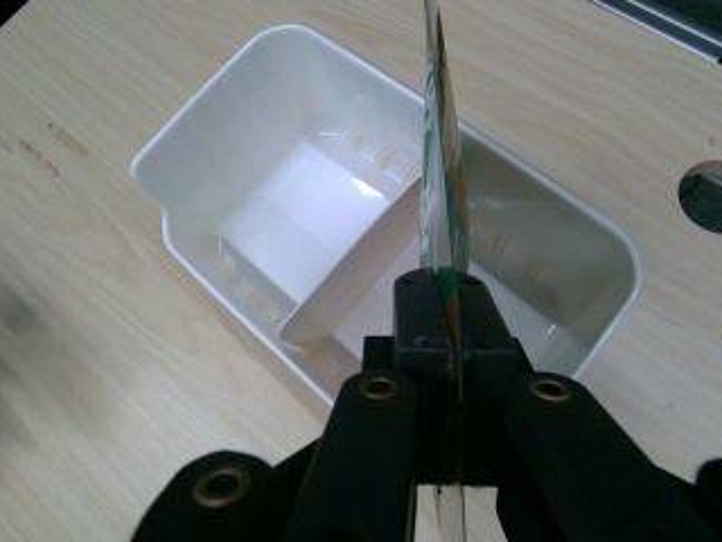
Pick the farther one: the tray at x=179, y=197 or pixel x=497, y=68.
pixel x=497, y=68
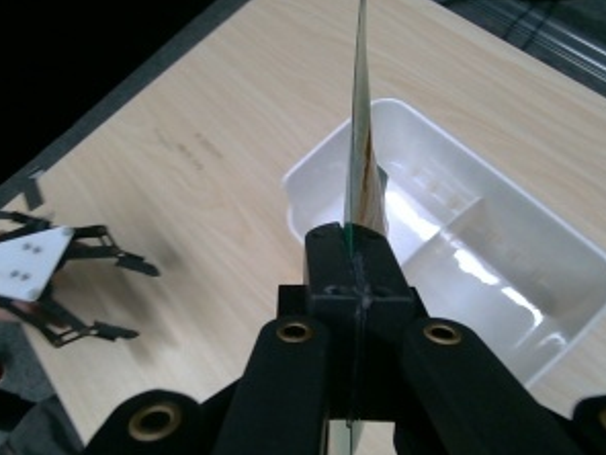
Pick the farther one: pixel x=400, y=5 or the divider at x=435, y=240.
pixel x=400, y=5
